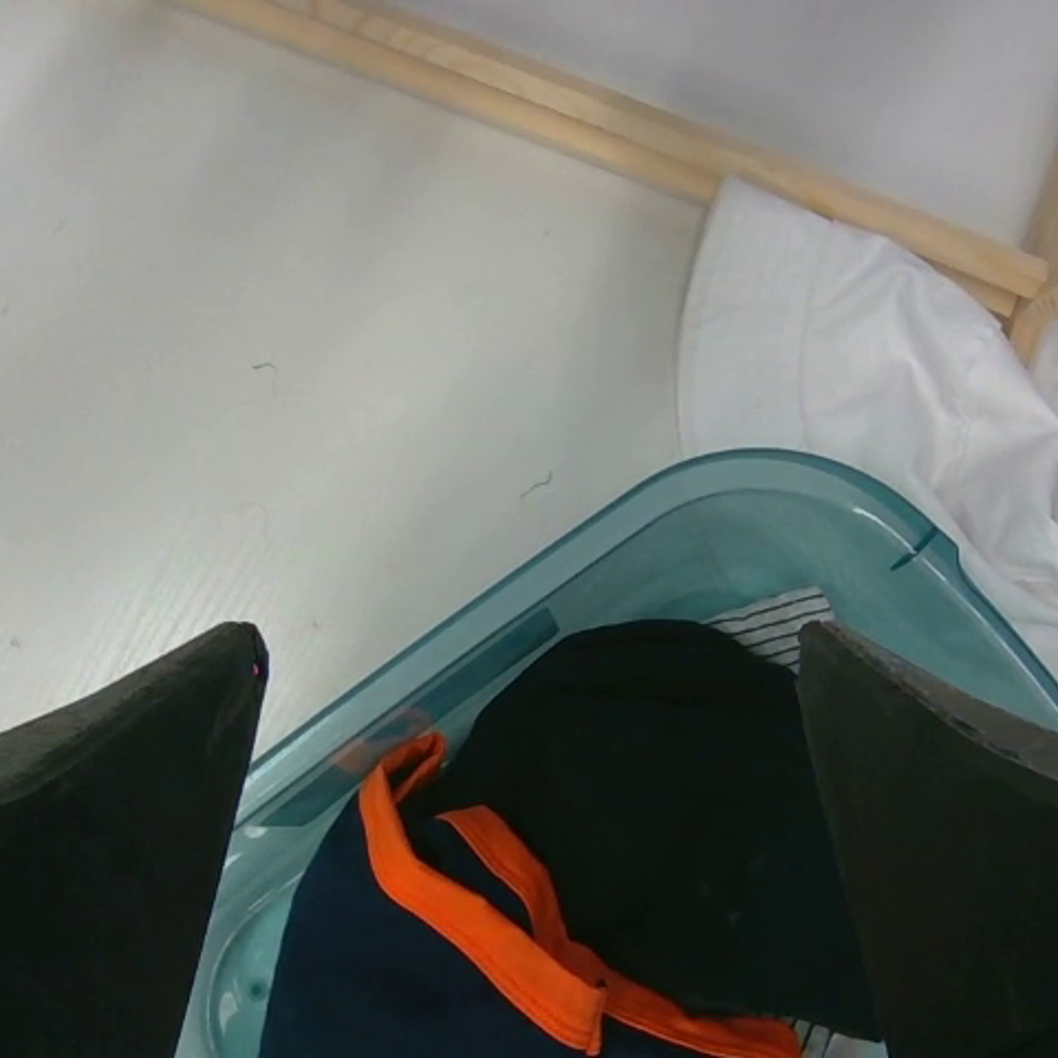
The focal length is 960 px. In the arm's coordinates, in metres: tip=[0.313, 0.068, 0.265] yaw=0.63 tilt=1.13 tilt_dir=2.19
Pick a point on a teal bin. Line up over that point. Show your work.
Teal bin: pixel (743, 527)
Spot straight below the gripper: (521, 716)
Error right in the image: about 0.082 m
Error up in the image: about 0.068 m
Image right, in the arm's axes = (cos(yaw), sin(yaw)) = (cos(0.63), sin(0.63)) = (0.808, 0.589)
Image up, in the arm's axes = (-sin(yaw), cos(yaw)) = (-0.589, 0.808)
Move = error right * image right + error up * image up = 0.082 * (0.808, 0.589) + 0.068 * (-0.589, 0.808) = (0.026, 0.103) m
Target = tip + move = (0.313, 0.068) + (0.026, 0.103) = (0.339, 0.171) m
Length of the move = sqrt(0.026^2 + 0.103^2) = 0.106 m
Already lined up (within 0.02 m)? 0.106 >= 0.02, so no
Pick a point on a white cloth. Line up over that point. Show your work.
White cloth: pixel (847, 362)
Spot straight below the gripper: (521, 716)
Error right in the image: about 0.138 m
Error up in the image: about 0.148 m
Image right, in the arm's axes = (cos(yaw), sin(yaw)) = (cos(0.63), sin(0.63)) = (0.808, 0.589)
Image up, in the arm's axes = (-sin(yaw), cos(yaw)) = (-0.589, 0.808)
Move = error right * image right + error up * image up = 0.138 * (0.808, 0.589) + 0.148 * (-0.589, 0.808) = (0.024, 0.201) m
Target = tip + move = (0.313, 0.068) + (0.024, 0.201) = (0.337, 0.269) m
Length of the move = sqrt(0.024^2 + 0.201^2) = 0.202 m
Already lined up (within 0.02 m)? 0.202 >= 0.02, so no
